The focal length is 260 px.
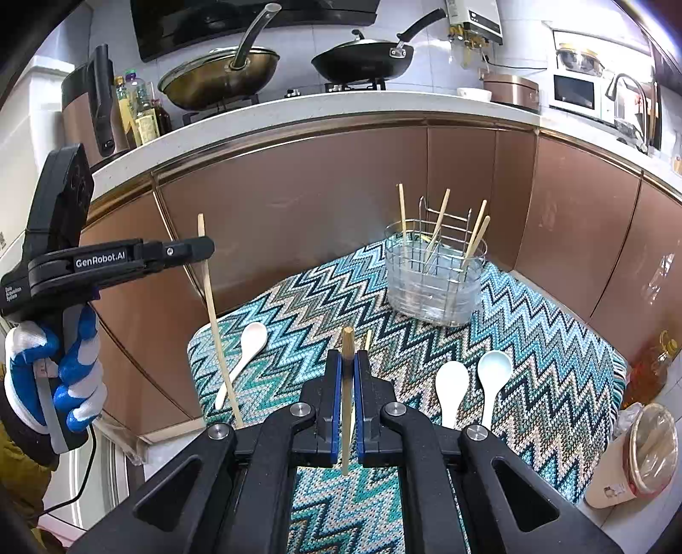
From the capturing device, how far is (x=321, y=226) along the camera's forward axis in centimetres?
52.5

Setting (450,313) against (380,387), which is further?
(450,313)

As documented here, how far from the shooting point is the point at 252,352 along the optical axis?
0.374 metres

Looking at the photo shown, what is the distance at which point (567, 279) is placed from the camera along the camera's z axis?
0.794 metres

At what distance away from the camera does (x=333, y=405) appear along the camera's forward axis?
8.4 cm

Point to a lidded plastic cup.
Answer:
(640, 455)

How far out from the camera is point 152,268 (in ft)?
0.465

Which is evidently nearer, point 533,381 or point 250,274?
point 533,381

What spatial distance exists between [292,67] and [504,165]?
2.760ft

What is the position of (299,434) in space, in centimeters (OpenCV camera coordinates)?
(-1.5, 4.5, 7.3)

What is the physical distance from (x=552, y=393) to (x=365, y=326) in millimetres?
307

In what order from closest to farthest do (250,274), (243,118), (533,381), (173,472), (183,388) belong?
(173,472) → (533,381) → (243,118) → (250,274) → (183,388)

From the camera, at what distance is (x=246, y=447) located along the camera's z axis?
6.6cm

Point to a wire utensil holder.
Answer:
[434,278]

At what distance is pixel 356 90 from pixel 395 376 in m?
0.798

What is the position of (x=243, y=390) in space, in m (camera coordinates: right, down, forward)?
(-0.146, 0.141, 0.331)

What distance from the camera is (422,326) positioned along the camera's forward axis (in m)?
0.394

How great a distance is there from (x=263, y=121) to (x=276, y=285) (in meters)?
0.305

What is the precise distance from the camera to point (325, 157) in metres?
0.446
